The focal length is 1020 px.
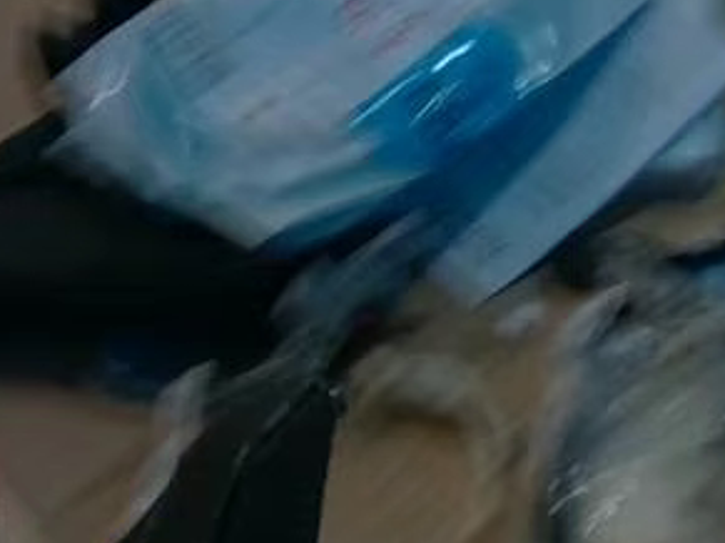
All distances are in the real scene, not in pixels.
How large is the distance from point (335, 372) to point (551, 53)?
13.0cm

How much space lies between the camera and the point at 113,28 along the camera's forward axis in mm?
421

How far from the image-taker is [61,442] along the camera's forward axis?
326 millimetres

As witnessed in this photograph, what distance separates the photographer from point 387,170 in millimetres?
328

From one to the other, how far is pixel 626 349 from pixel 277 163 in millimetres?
128

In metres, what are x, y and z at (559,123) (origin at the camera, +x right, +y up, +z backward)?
(0.070, 0.053, -0.355)

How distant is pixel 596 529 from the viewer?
0.771ft

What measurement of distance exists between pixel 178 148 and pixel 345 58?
2.47 inches

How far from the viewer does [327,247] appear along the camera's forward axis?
325 mm

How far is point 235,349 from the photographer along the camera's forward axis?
0.328m

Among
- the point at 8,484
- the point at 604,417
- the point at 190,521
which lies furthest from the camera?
the point at 8,484

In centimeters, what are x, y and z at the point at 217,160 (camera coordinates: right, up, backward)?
(-4.5, 3.6, -33.8)

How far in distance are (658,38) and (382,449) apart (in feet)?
0.611

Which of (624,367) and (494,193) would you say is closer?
(624,367)

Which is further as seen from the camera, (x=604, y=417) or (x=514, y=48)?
(x=514, y=48)

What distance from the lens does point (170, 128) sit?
13.79 inches

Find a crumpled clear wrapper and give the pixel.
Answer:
(651, 467)

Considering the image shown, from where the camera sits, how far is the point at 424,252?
339 mm
